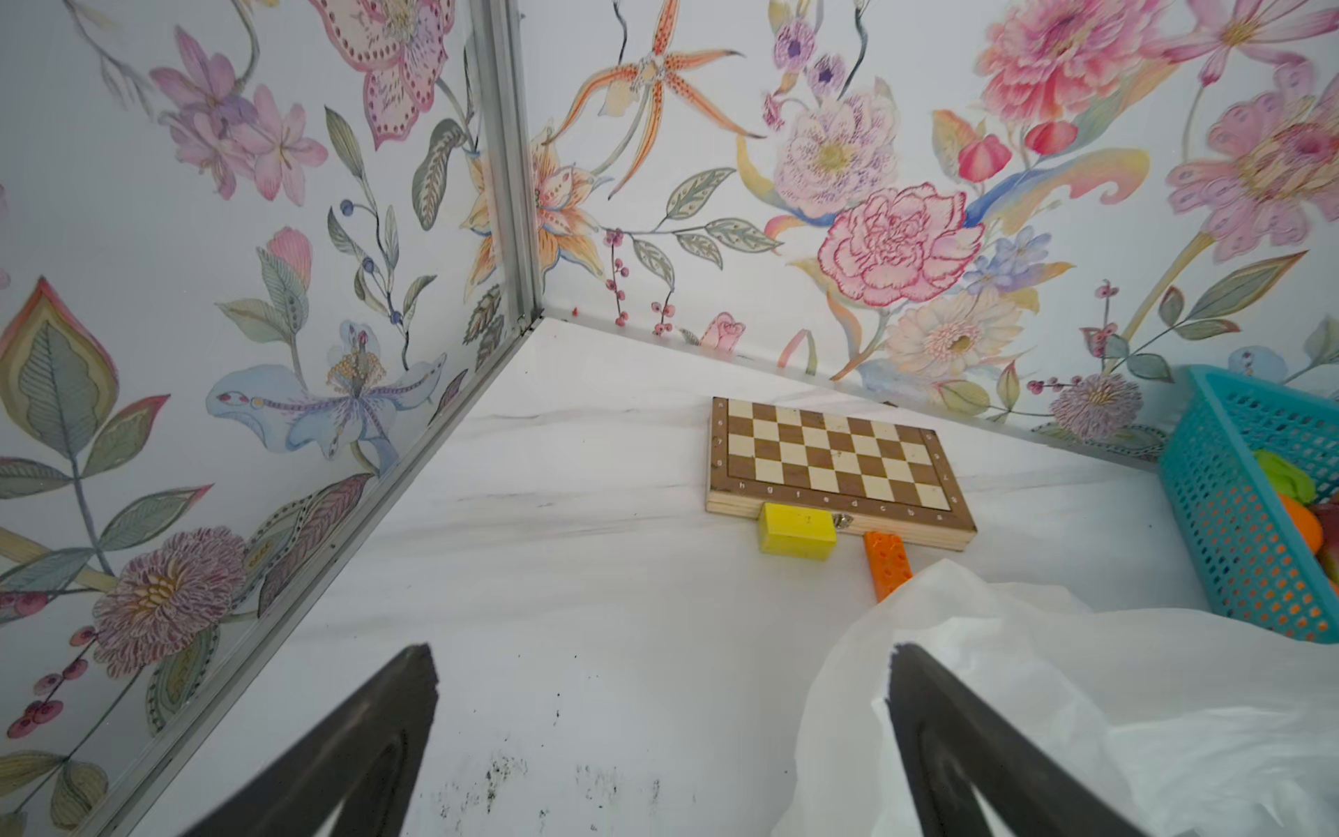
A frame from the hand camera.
If the small orange block at column 886, row 550 were pushed directly away from the centre of the photo, which way would it move in the image, right or left?
[a] right
[b] left

a

In photo terms, if a rope tied to the small orange block at column 886, row 550 is pulled rightwards, does the small orange block at column 886, row 550 move toward the centre or away from the centre?
[a] toward the centre
[b] away from the centre

b

